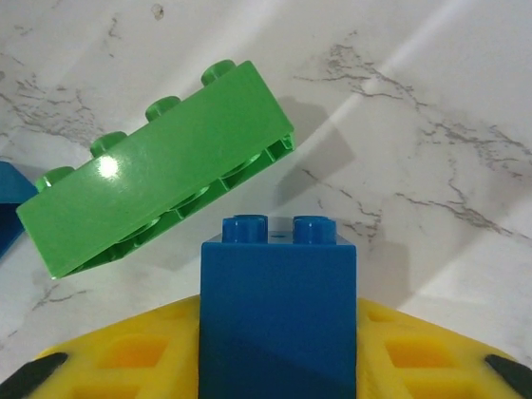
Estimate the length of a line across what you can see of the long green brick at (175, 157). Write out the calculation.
Real size ≈ 6.2 cm
Edges: (37, 245), (272, 96)
Apparent size = √((272 - 37)² + (245 - 96)²) = 278 px
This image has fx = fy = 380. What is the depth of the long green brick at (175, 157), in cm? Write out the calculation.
Distance from the camera = focal length · real size / apparent size = 380 · 6.2 / 278 = 8.5 cm
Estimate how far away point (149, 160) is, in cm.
8.3
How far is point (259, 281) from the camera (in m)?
0.076
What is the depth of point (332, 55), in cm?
11.3
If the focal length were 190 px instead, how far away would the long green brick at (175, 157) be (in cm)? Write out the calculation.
Distance from the camera = focal length · real size / apparent size = 190 · 6.2 / 278 = 4.2 cm
